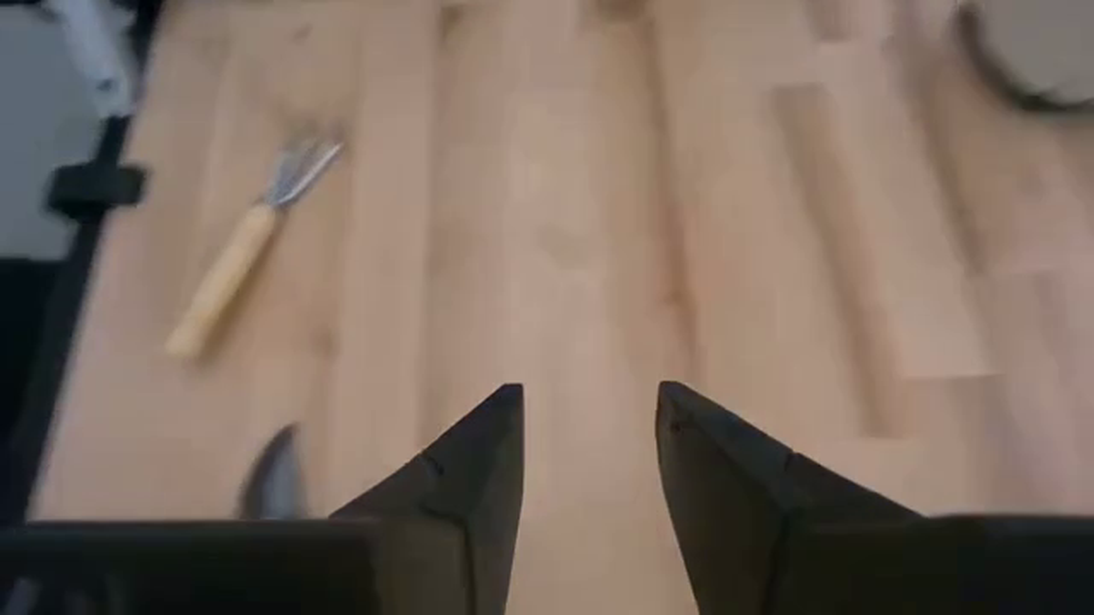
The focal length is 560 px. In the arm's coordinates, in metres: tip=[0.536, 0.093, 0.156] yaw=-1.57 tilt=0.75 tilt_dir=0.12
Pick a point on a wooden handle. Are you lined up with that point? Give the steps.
Wooden handle: at (223, 281)
Where the gripper would land if it went straight down: (603, 480)
Offset right in the image ≈ -0.197 m
Offset up in the image ≈ 0.101 m
Image right, in the arm's axes = (cos(yaw), sin(yaw)) = (cos(-1.57), sin(-1.57)) = (0.001, -1.000)
Image up, in the arm's axes = (-sin(yaw), cos(yaw)) = (1.000, 0.001)
Move = offset right · image right + offset up · image up = -0.197 · (0.001, -1.000) + 0.101 · (1.000, 0.001) = (0.101, 0.197) m
Target = tip + move = (0.536, 0.093) + (0.101, 0.197) = (0.637, 0.290) m
Length of the move = √(0.101² + 0.197²) = 0.221 m
Lined up (within 0.02 m)? 0.221 ≥ 0.02, so no
